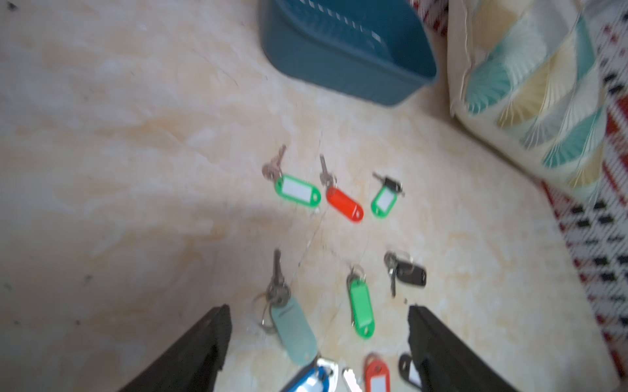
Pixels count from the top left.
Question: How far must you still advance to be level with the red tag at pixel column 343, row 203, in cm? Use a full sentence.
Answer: The remaining forward travel before the fingers are even with the red tag at pixel column 343, row 203 is 14.4 centimeters.

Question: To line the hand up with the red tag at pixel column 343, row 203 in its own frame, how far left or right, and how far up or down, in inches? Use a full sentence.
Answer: It's 1.1 inches to the right and 1.1 inches down in the gripper's frame.

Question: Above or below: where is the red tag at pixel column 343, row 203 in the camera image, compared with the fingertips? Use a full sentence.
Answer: The red tag at pixel column 343, row 203 appears above the fingertips in the camera image.

